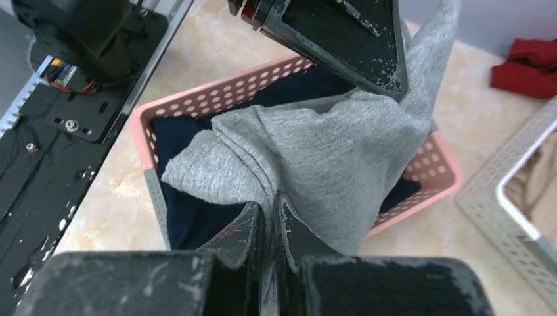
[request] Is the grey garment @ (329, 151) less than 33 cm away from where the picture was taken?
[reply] Yes.
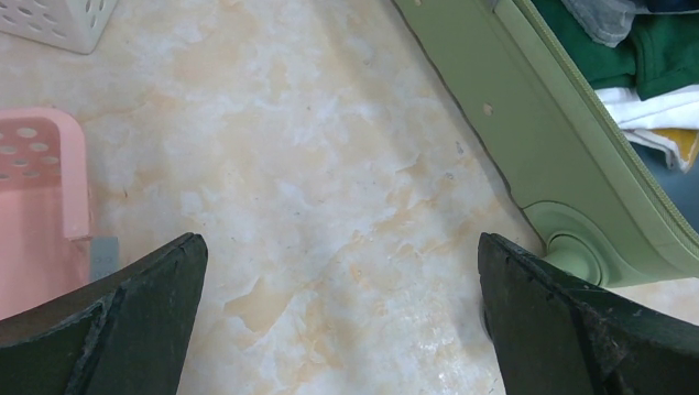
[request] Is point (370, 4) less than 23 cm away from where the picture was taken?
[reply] No.
